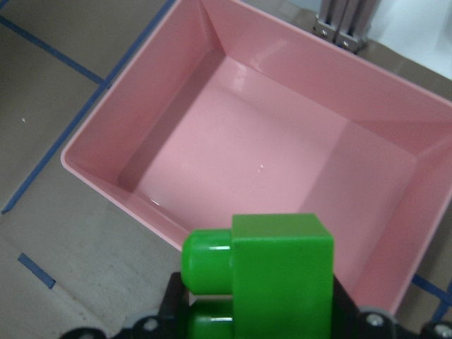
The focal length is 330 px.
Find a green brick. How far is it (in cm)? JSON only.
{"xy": [272, 279], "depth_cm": 12.9}
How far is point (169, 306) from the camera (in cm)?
12.3
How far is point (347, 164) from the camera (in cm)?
39.2
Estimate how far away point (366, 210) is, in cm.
37.6
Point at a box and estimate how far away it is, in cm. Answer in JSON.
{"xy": [262, 162], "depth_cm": 40.3}
